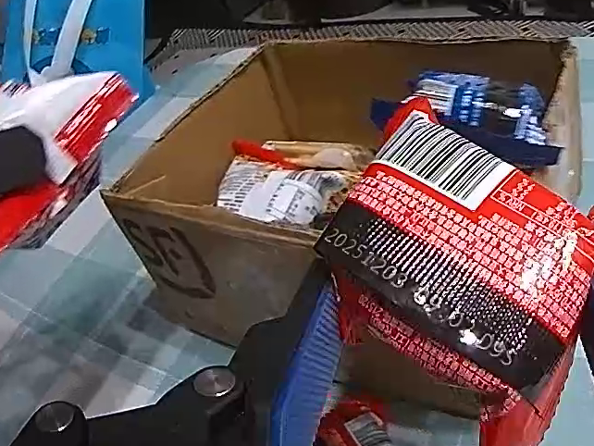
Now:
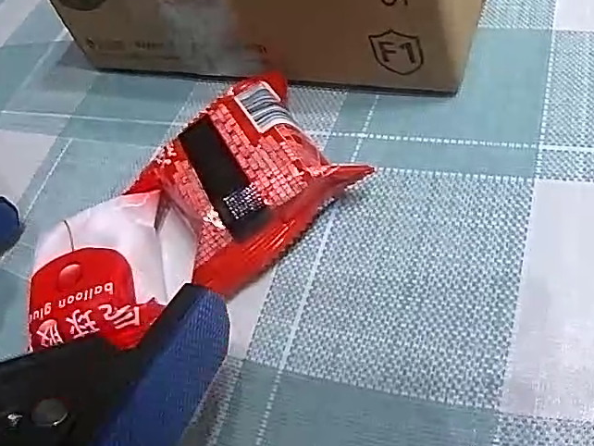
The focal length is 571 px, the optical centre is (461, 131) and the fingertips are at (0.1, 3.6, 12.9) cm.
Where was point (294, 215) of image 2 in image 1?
out of view
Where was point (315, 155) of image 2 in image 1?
out of view
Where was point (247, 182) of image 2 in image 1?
out of view
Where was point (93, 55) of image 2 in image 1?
[191, 322]
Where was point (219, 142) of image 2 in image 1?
out of view
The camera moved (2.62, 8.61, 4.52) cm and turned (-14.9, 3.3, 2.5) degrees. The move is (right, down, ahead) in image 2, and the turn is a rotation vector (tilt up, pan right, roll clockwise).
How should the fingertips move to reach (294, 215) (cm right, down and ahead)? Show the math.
Match in image 1: out of view, so can't triangulate
Depth ~ 17.9 cm
Right of the camera ~ -5.4 cm
Down from the camera ~ 2.7 cm
Offset = (right, down, depth) - fingertips = (-5.4, 2.7, 17.9) - (0.1, 3.6, 12.9) = (-5.5, -0.9, 5.0) cm
Between the fingers? no
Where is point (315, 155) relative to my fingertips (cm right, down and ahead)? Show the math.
Match in image 1: out of view, so can't triangulate
Depth ~ 19.0 cm
Right of the camera = (x - centre x) * depth / focal length = (315 - 461) * 19.0 / 571 = -4.9 cm
Down from the camera = (y - centre y) * depth / focal length = (155 - 131) * 19.0 / 571 = 0.8 cm
Offset = (right, down, depth) - fingertips = (-4.9, 0.8, 19.0) - (0.1, 3.6, 12.9) = (-5.0, -2.8, 6.1) cm
Between the fingers? no
